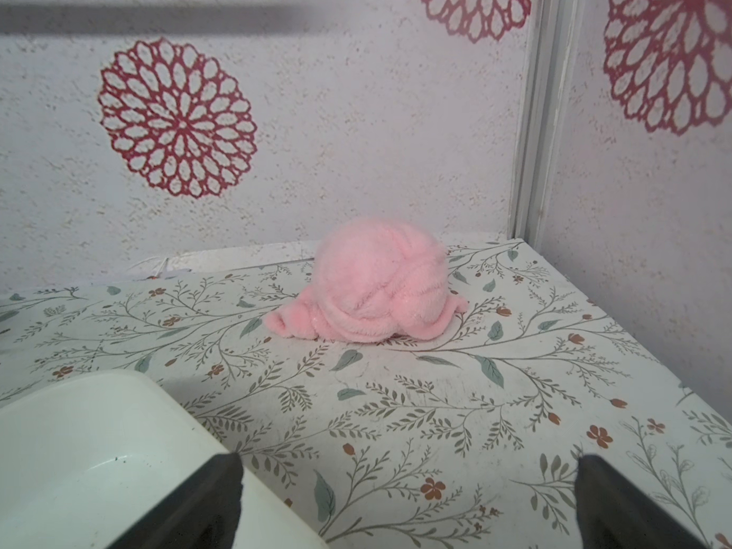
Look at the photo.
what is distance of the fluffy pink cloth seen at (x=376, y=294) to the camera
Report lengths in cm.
Seen from the camera, the fluffy pink cloth seen at (x=376, y=294) lies at a depth of 30.0 centimetres.
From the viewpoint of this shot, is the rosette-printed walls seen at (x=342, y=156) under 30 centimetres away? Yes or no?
no
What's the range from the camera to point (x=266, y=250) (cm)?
The range from the camera to point (x=266, y=250) is 52.7 centimetres.
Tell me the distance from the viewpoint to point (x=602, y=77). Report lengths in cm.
By my estimate, point (x=602, y=77) is 36.9 centimetres from the camera.
